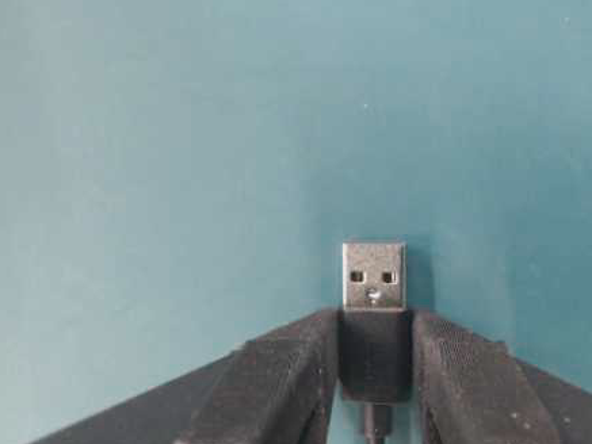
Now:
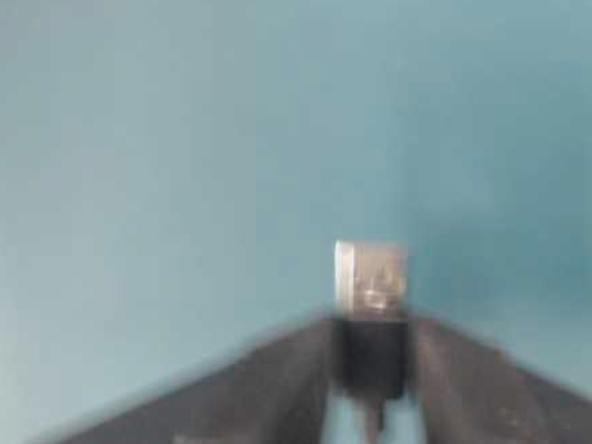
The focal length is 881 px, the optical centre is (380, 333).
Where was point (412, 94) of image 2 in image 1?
[388, 131]
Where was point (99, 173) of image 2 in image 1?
[50, 242]
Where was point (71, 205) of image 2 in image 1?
[23, 277]
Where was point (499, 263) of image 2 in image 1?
[500, 313]
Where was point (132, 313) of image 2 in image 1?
[100, 389]
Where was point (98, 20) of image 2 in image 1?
[32, 76]
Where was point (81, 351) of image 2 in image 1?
[51, 431]
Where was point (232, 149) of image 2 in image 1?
[192, 206]
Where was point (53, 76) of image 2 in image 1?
out of view
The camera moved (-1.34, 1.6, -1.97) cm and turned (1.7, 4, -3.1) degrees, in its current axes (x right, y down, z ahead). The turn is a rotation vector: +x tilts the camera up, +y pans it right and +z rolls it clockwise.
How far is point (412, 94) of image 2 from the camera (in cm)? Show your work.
Match in image 1: (388, 131)
Lens distortion: small
Corrected for the turn = (388, 131) rotated by (-1.7, -4, 3.1) degrees = (337, 157)
Disparity in x = 337 - 412 = -75 px
Pixels from centre = 337 - 380 = -43 px
Depth = (focal length * move right - pixels from centre * move ahead) / disparity = (881 * (-1.34) - (-43) * (-1.97)) / (-75) = (-1180.54 - 84.71) / (-75) = -1265.25 / (-75) = 16.9 cm
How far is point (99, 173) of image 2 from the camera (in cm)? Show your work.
Match in image 1: (50, 242)
Lens distortion: small
Corrected for the turn = (50, 242) rotated by (-1.7, -4, 3.1) degrees = (-16, 246)
Disparity in x = -16 - 99 = -115 px
Pixels from centre = -16 - 380 = -396 px
Depth = (focal length * move right - pixels from centre * move ahead) / disparity = (881 * (-1.34) - (-396) * (-1.97)) / (-115) = (-1180.54 - 780.12) / (-115) = -1960.66 / (-115) = 17.0 cm
